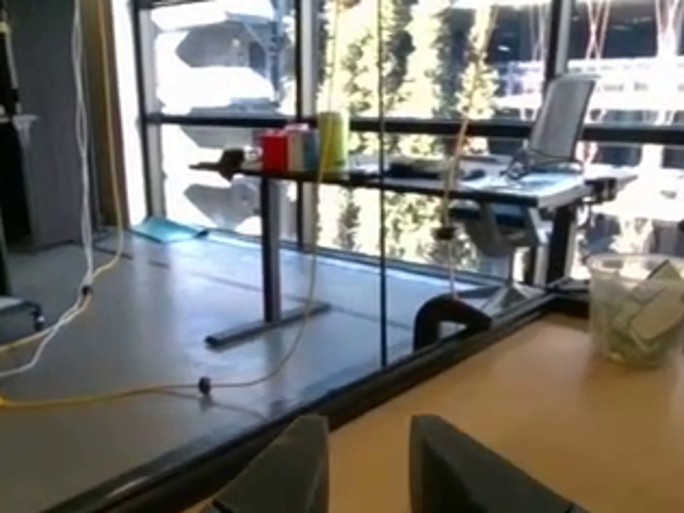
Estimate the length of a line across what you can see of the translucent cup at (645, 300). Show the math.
Actual size ≈ 10.9 cm
Edge pixels: (643, 367), (648, 256)
Apparent size = √((648 − 643)² + (367 − 256)²) = 111 px
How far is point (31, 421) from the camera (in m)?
2.369
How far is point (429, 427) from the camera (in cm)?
10.0
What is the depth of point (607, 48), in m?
2.796
